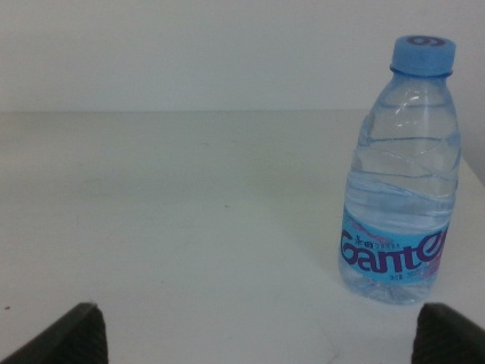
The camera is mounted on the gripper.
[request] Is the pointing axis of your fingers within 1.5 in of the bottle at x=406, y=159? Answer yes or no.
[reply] No.
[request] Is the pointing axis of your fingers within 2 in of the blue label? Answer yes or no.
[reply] No.
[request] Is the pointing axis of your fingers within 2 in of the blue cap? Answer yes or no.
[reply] No.
